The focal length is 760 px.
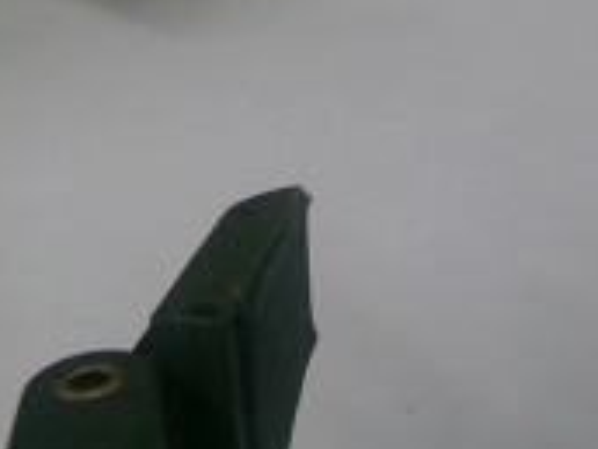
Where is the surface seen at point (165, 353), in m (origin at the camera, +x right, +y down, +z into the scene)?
(-0.013, 0.013, 0.078)

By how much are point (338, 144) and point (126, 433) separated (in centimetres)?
16.8

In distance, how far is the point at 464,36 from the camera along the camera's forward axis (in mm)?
255

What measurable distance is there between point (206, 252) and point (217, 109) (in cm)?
16.9

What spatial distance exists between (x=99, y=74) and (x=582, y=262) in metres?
0.19

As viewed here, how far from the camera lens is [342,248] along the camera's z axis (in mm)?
198

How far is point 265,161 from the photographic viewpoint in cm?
23.0

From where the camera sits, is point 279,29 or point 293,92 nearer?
point 293,92

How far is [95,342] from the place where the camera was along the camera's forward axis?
0.20 meters

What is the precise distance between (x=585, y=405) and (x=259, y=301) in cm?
9.7

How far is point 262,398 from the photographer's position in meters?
0.08

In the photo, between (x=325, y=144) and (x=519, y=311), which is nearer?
(x=519, y=311)

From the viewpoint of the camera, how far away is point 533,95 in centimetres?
22.5

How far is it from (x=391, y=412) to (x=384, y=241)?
50 millimetres

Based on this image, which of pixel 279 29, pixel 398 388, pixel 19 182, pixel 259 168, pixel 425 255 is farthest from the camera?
pixel 279 29

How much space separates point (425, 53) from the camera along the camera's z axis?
0.831 feet

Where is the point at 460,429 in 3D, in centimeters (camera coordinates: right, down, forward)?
(3.4, 4.3, 15.3)

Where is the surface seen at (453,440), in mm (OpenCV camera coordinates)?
(32, 44, 152)

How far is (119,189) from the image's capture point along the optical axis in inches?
9.28

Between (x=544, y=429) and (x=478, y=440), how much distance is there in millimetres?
14

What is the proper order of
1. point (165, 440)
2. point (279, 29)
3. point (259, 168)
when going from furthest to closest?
point (279, 29)
point (259, 168)
point (165, 440)

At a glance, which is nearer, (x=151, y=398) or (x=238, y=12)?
(x=151, y=398)

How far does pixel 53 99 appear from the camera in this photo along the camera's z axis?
0.28m
